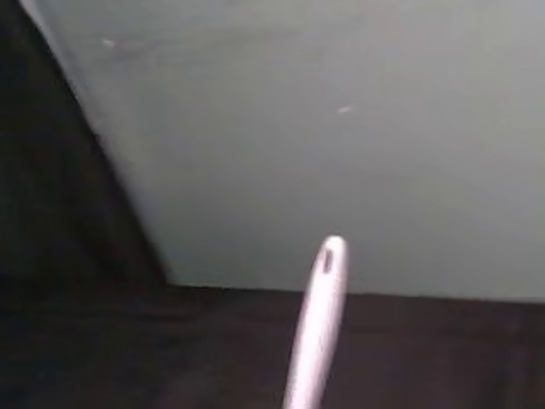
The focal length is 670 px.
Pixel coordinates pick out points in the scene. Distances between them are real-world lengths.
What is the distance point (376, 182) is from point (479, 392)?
1.531 feet

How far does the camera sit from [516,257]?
32.17 inches

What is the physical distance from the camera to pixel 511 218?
78.9 centimetres

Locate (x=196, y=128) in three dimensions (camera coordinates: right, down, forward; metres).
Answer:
(-0.105, -0.107, 0.947)

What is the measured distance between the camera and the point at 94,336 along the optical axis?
0.593 metres

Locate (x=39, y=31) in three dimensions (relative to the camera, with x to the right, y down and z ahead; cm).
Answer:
(-31.7, -23.7, 93.6)

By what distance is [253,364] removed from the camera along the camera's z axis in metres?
0.504

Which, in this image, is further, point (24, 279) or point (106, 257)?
point (106, 257)

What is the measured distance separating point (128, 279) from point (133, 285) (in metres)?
0.470

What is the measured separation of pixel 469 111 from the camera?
73.7cm

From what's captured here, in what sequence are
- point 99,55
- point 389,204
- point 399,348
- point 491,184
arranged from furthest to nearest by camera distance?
point 99,55 > point 389,204 > point 491,184 > point 399,348

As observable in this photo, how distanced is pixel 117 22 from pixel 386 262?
0.485m

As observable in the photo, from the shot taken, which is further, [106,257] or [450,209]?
[106,257]

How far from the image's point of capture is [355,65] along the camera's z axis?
0.771m

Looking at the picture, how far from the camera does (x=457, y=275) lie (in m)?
0.878

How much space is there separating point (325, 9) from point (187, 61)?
0.221 m

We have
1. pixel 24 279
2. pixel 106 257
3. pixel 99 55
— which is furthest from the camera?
pixel 106 257

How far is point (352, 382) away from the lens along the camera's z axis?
0.454 m

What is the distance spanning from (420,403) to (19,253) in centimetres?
73.4

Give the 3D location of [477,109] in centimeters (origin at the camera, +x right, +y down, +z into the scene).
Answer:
(22.8, -10.5, 73.1)

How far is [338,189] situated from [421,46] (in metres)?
0.237

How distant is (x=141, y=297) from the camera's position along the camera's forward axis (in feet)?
2.014

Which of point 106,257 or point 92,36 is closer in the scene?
point 92,36
